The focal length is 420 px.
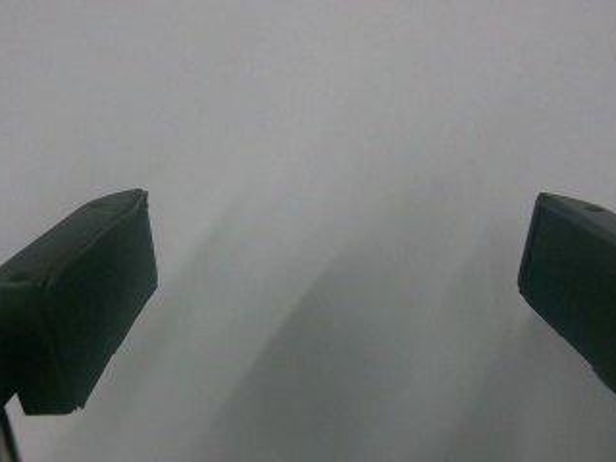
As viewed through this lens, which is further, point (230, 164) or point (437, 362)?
point (230, 164)

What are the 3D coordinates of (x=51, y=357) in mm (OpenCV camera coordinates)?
(-39, 19, 64)

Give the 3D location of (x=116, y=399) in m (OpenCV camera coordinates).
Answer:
(-0.062, 0.055, 0.135)

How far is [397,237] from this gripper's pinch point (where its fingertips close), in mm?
35

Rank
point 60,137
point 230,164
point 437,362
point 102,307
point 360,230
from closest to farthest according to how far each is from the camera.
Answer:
point 102,307, point 437,362, point 360,230, point 230,164, point 60,137

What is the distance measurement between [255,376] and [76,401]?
0.215ft

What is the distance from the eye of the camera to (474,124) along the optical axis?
0.464ft

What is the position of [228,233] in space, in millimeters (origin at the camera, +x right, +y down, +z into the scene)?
(-28, 1, 149)

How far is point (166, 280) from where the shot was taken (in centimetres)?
14.8

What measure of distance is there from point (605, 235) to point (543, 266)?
0.053 feet

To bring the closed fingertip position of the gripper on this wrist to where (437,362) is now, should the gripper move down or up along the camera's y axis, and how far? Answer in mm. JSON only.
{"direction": "down", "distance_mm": 42}

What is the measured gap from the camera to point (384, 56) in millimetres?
162

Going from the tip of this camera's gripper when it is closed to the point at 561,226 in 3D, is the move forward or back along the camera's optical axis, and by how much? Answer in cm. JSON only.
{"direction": "back", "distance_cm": 2.6}

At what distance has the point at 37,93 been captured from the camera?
0.21 meters

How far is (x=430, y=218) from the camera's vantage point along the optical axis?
13.3 cm

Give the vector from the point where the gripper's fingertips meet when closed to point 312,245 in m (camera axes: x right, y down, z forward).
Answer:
(-0.004, 0.009, 0.031)

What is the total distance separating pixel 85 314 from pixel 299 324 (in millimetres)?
71

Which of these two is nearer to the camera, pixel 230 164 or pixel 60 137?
pixel 230 164

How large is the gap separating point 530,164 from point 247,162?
0.320ft

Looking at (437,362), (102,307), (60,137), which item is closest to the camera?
(102,307)

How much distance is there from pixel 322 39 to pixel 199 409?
0.15m

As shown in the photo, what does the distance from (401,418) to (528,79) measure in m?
0.12

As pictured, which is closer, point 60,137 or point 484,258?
point 484,258

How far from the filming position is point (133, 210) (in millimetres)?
87

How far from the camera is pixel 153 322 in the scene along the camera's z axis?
14.3 centimetres

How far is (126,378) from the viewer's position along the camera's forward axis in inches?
5.40

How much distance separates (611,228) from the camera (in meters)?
0.07
